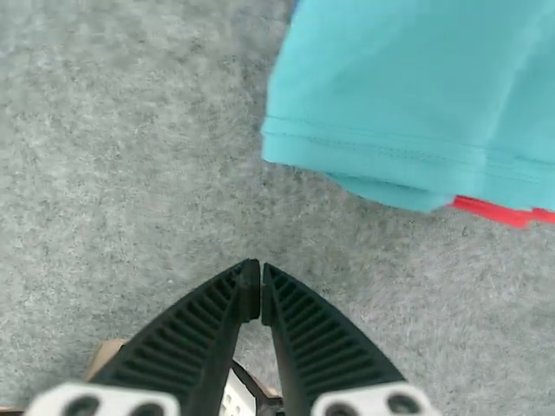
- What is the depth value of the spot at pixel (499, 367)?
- It's about 28.0 centimetres away.
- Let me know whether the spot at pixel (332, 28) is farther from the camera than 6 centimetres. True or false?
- true
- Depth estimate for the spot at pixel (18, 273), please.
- Roughly 24.3 centimetres from the viewpoint.
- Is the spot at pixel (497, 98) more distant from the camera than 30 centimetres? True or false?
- false
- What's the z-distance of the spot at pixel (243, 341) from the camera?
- It's 26.2 centimetres away.
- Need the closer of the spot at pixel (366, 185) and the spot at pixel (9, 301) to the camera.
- It's the spot at pixel (366, 185).
